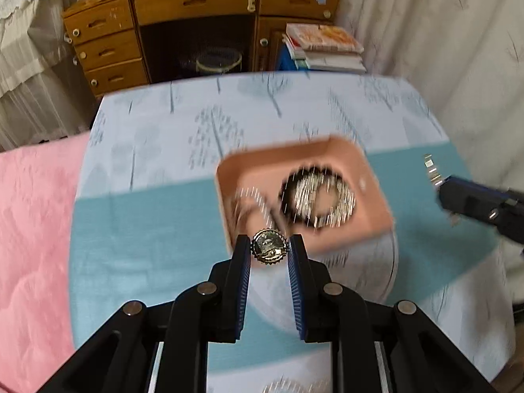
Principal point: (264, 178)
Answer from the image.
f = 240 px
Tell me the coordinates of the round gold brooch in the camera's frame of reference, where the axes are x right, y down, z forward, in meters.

[0.002, 0.037, 0.130]

